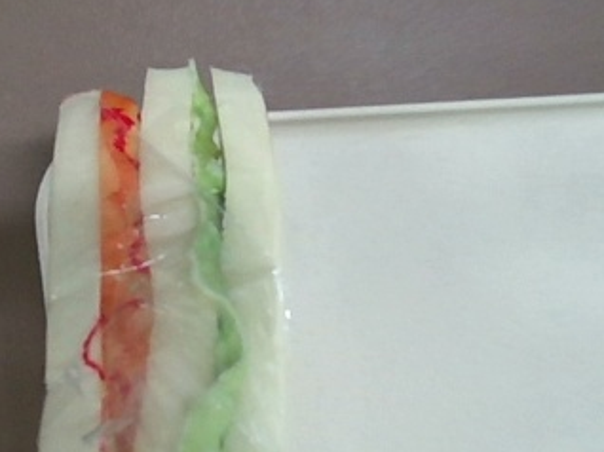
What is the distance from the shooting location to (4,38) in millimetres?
250

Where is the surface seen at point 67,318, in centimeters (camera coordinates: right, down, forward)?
(-4.3, 1.7, 13.3)

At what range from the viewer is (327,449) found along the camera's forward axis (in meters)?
0.285

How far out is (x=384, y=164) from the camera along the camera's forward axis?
27.8 cm

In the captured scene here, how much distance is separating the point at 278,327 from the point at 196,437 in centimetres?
2.6

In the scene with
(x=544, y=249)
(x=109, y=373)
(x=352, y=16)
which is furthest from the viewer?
(x=544, y=249)

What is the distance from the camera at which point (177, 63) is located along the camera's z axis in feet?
0.859

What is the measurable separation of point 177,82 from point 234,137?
21 mm

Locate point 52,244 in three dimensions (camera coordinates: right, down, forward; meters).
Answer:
(-0.049, 0.004, 0.142)

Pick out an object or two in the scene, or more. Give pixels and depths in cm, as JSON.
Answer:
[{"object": "cream tray", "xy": [578, 359], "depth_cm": 30.3}, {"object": "sandwich", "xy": [164, 367], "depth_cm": 12.7}]

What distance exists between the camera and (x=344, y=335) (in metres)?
0.281

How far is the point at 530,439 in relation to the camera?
0.993 feet

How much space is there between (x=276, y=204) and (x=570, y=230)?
0.616ft

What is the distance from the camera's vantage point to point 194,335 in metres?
0.130

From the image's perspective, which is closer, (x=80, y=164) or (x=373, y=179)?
(x=80, y=164)

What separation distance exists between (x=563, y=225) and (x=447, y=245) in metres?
0.049

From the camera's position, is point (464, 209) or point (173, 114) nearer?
point (173, 114)

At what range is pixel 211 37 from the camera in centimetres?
26.3
